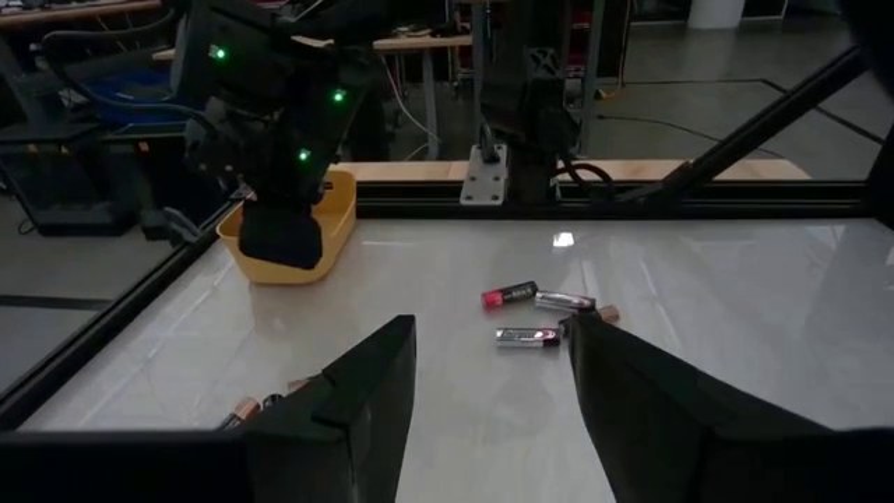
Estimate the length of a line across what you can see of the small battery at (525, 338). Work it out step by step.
Real size ≈ 4.9 cm
Edges: (496, 338), (560, 338)
Size in the image = 560 − 496 = 64 px
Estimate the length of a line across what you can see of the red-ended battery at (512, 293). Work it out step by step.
Real size ≈ 5.1 cm
Edges: (482, 302), (537, 287)
Size in the image = √((537 − 482)² + (302 − 287)²) = 57 px
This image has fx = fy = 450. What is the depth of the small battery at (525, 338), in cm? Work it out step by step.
Depth = focal length × real size ÷ size in the image = 450 × 4.9 ÷ 64 = 34.5 cm
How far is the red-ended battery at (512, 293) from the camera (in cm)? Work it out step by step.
Depth = focal length × real size ÷ size in the image = 450 × 5.1 ÷ 57 = 40.3 cm
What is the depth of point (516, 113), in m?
0.445
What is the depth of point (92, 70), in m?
2.932
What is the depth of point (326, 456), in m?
0.052
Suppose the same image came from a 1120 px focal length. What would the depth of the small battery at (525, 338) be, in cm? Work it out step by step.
Depth = focal length × real size ÷ size in the image = 1120 × 4.9 ÷ 64 = 85.8 cm
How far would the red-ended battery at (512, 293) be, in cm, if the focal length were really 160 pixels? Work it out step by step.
Depth = focal length × real size ÷ size in the image = 160 × 5.1 ÷ 57 = 14.3 cm
